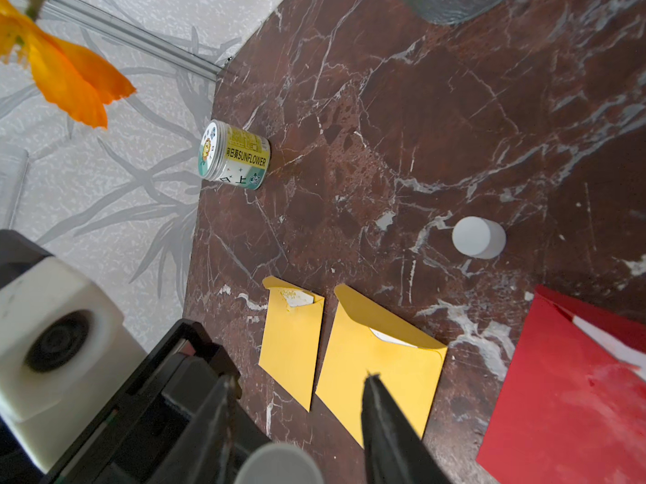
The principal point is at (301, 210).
1. Quick one: the red paper envelope relative to the gripper fingertips, in cm, axes x forward, y left, z up?
4.7, -15.3, -3.7
2. How far is the small white cylinder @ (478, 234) from the closed-fingertip point along each camera axis (x forward, y left, z up)? Report x, y, z in cm, measured from the fingertips.
9.7, -11.3, 3.8
